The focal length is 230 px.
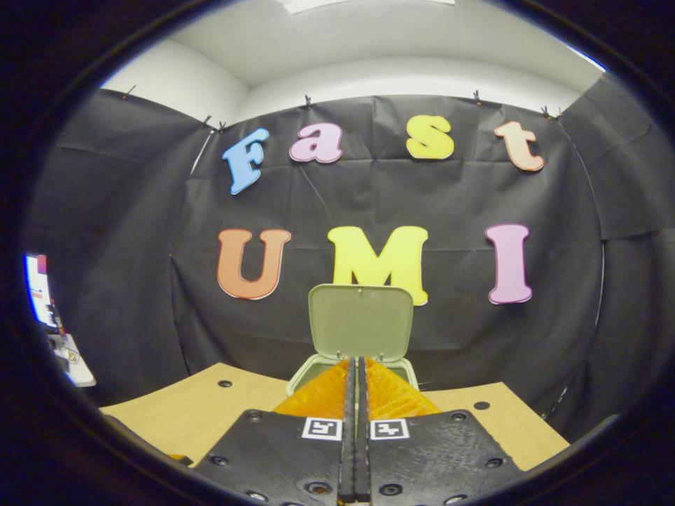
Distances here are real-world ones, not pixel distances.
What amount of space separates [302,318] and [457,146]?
934 mm

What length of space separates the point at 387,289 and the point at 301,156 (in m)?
0.741

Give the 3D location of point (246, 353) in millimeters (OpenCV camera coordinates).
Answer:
(-372, 444, 752)

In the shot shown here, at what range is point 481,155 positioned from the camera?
644 millimetres

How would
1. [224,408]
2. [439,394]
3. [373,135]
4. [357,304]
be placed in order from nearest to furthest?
[357,304] → [224,408] → [439,394] → [373,135]

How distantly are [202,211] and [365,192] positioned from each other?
72.2cm

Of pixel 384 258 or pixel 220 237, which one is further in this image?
pixel 220 237

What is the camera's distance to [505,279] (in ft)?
1.864

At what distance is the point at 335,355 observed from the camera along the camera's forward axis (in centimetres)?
42.5

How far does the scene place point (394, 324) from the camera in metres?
0.401

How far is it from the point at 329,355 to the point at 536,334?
0.719 meters

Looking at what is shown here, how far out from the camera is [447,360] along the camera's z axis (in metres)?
0.611

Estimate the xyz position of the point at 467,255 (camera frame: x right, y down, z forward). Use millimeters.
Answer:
(420, 6, 643)

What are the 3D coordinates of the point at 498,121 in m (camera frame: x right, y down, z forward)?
(0.657, -0.659, 0.602)

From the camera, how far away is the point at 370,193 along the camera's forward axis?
782 millimetres

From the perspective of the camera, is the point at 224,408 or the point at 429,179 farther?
the point at 429,179

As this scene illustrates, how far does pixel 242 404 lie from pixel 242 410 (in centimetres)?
3.3

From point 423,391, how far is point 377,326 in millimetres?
506

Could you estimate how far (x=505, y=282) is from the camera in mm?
567

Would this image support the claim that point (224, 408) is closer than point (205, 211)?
Yes

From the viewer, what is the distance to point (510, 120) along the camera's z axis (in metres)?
0.571

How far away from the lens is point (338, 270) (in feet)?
2.512

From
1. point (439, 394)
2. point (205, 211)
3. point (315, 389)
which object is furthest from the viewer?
point (205, 211)
